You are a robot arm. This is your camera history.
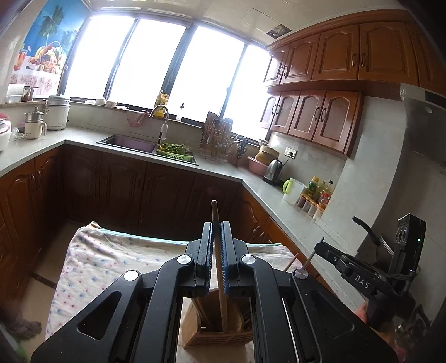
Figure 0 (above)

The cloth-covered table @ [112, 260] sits 0.4 m from the camera.
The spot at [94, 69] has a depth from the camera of 1.3 m.
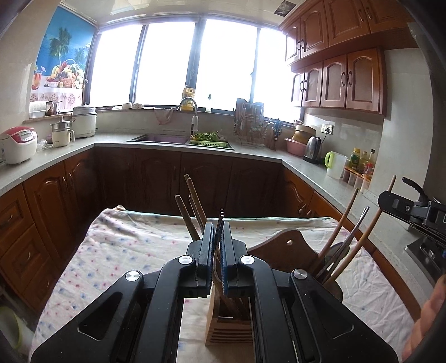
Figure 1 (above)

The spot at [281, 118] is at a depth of 1.8 m.
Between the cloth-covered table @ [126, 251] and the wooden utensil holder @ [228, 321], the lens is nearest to the wooden utensil holder.
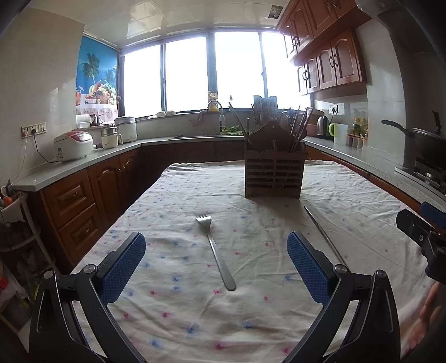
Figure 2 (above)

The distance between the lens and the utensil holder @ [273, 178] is 0.4 m.
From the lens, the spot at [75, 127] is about 1.2 m away.
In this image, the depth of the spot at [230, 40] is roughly 1.7 m.
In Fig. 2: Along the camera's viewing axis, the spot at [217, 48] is 1.8 m out.
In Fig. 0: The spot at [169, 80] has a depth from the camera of 1.6 m.
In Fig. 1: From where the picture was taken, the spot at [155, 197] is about 1.3 m away.
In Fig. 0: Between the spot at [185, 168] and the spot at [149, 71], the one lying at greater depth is the spot at [149, 71].
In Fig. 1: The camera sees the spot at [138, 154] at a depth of 1.1 m.
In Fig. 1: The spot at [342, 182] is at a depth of 0.9 m.
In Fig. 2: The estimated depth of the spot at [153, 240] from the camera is 0.3 m.
